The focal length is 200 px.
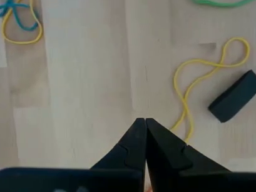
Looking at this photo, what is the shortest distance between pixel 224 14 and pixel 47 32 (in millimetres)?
194

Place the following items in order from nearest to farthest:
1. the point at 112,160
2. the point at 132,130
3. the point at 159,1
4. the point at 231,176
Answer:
1. the point at 231,176
2. the point at 112,160
3. the point at 132,130
4. the point at 159,1

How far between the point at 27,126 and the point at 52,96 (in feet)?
0.156

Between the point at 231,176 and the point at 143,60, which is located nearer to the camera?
the point at 231,176

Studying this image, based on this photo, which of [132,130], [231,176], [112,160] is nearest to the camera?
[231,176]

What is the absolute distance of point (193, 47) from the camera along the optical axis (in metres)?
0.220

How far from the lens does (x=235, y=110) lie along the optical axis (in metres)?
0.208

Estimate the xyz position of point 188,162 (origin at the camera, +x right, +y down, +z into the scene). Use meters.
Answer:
(0.018, 0.020, 0.062)

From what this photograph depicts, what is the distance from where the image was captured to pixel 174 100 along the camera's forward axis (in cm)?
22.6

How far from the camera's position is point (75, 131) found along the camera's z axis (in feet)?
0.763

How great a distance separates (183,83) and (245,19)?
92 mm

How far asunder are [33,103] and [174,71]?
0.165m

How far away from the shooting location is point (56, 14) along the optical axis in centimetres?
22.0

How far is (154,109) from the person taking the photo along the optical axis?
0.747 feet

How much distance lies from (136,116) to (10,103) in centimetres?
14.7

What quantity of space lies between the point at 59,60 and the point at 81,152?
0.356 ft

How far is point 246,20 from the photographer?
0.707ft

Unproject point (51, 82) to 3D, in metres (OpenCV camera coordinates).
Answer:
(-0.087, -0.016, 0.228)

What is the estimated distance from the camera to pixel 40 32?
221mm

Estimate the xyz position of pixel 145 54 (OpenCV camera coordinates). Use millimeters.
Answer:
(19, -45, 222)

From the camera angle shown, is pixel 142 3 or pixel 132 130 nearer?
pixel 132 130

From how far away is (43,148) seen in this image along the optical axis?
0.773ft

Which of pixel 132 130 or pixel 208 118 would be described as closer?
pixel 132 130
